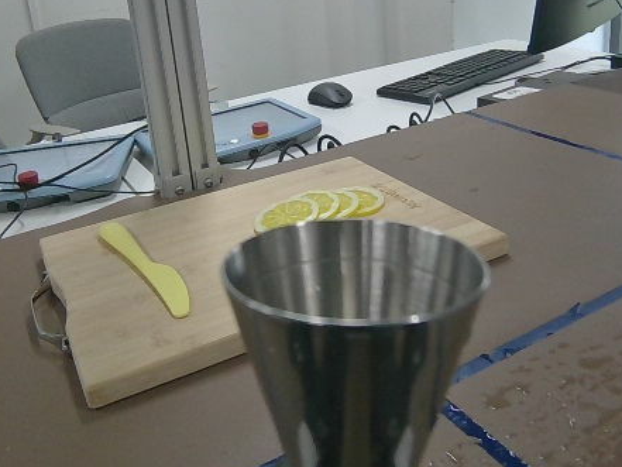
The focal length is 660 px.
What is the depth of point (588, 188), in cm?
63.2
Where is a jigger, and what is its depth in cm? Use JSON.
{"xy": [309, 289], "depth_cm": 14.3}
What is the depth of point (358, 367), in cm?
10.2
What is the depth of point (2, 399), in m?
0.410
